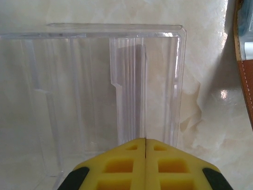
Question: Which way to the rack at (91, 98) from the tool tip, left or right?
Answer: Left

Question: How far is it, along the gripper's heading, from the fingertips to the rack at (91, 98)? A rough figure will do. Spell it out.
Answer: Fifty-three millimetres

